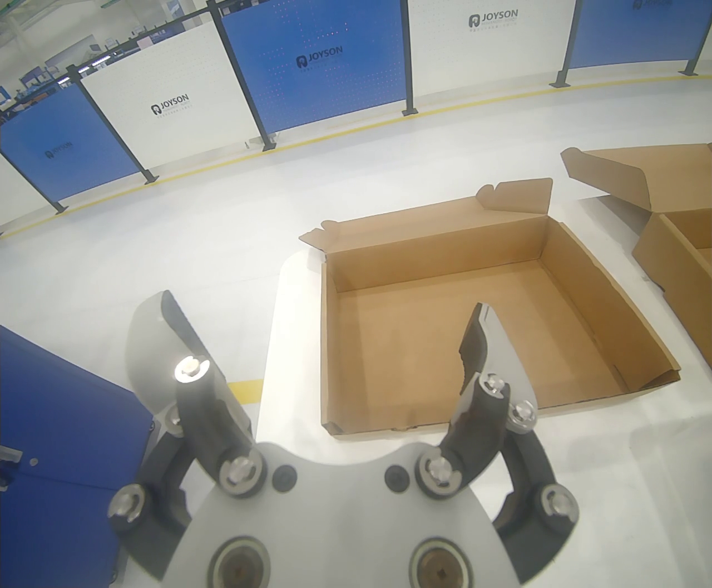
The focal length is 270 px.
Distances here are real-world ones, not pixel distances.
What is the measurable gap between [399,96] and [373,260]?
114.65 inches

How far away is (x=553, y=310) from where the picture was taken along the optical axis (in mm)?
325

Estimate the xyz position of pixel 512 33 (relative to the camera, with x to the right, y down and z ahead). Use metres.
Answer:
(1.451, -2.256, 2.087)

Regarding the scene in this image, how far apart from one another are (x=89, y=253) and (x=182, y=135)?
5.015 feet

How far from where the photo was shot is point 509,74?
7.750 feet

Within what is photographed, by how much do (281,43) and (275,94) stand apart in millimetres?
429

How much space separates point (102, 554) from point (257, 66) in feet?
10.852

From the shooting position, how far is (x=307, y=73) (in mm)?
2368

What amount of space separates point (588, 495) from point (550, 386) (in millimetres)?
100

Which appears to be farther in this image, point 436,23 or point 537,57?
point 537,57

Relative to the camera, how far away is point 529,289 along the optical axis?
351 mm

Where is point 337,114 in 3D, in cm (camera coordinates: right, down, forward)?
(-7.8, -184.5, 268.4)

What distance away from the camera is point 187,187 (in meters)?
2.683

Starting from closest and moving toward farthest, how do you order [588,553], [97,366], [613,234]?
[588,553] → [613,234] → [97,366]

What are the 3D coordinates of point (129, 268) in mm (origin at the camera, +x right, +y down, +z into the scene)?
(-1666, -201, 1994)

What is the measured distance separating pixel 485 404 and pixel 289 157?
2920 mm

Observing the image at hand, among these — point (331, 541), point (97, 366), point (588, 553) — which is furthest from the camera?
point (97, 366)

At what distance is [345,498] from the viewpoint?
5.5 centimetres

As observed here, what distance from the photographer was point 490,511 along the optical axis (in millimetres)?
222

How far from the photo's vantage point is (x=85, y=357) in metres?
1.513

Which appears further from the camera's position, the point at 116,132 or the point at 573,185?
the point at 116,132

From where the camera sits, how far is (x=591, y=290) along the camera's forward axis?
29.1cm
